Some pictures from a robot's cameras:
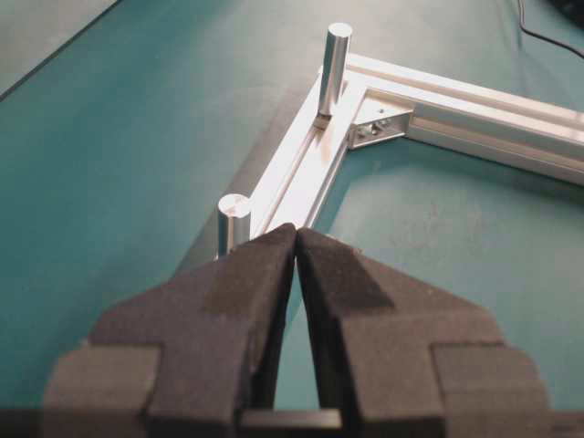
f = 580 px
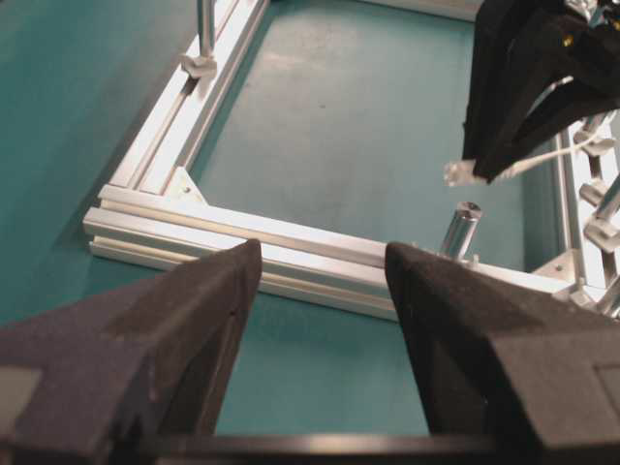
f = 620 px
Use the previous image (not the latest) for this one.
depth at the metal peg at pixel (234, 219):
8.0 inches
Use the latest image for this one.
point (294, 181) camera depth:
16.1 inches
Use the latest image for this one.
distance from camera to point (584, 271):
13.7 inches
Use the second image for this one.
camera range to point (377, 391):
12.5 inches
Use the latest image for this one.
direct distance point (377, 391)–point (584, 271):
5.4 inches
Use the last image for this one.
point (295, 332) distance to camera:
13.3 inches
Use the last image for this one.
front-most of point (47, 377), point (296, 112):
point (47, 377)
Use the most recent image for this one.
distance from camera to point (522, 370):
2.8 inches
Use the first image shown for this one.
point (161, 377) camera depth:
2.8 inches
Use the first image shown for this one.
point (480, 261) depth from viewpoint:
12.1 inches
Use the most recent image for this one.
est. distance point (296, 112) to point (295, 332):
7.3 inches
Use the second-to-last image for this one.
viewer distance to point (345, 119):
13.6 inches
